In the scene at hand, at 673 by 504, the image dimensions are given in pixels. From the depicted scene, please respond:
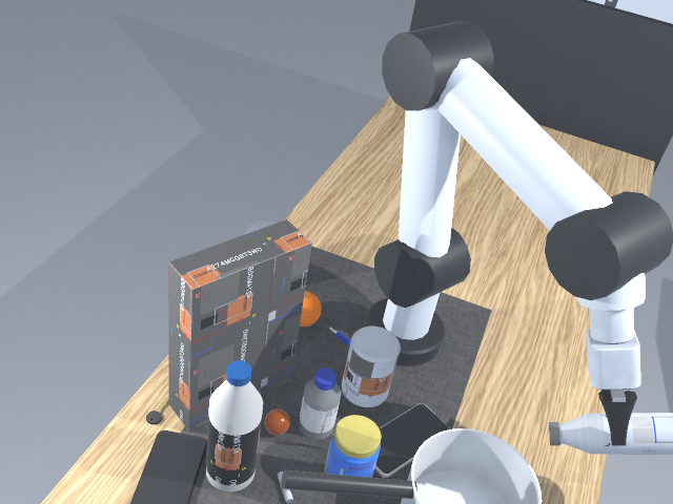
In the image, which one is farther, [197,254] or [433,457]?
[433,457]

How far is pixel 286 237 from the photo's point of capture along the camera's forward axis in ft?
3.305

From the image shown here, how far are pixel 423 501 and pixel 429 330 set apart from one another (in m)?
0.307

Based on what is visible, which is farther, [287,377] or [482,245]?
[482,245]

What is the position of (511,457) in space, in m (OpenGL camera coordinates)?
(0.238, -0.279, -1.027)

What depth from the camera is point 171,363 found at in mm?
1048

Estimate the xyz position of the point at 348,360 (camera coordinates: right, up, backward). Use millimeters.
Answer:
(18, -163, -1132)

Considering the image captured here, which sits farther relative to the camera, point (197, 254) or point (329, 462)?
point (329, 462)

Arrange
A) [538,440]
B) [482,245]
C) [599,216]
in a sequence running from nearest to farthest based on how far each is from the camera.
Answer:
[599,216] → [538,440] → [482,245]

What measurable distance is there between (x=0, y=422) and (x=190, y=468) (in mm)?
1284

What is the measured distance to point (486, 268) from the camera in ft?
4.822

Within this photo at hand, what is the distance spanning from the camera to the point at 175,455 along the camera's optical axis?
3.417ft

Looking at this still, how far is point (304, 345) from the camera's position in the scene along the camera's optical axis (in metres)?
1.243

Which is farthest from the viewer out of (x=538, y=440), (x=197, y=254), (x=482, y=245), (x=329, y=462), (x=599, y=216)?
(x=482, y=245)

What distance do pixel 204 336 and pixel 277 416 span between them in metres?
0.185

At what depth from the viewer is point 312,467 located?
1066 mm

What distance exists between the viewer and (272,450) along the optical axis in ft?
3.539

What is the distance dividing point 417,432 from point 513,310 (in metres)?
0.365

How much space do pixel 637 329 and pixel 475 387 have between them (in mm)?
1745

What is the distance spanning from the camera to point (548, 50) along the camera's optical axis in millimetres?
1842

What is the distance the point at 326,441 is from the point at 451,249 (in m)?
0.344

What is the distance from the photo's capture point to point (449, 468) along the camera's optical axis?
1.087m

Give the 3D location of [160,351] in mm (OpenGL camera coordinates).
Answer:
(-547, -309, -2350)
